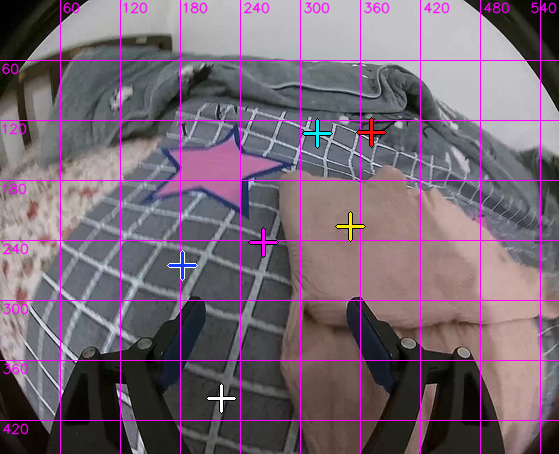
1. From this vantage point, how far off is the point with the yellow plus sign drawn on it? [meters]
0.165 metres
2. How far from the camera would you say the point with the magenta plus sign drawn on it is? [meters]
0.175 metres
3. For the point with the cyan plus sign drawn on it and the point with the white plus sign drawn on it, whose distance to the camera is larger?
The point with the cyan plus sign drawn on it
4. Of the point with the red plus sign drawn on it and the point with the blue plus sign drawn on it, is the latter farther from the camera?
No
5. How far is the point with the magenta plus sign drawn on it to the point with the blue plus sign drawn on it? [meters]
0.068 metres
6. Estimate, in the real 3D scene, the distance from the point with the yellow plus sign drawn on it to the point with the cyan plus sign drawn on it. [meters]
0.214 metres
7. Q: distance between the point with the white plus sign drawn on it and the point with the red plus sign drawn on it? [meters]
0.426 metres
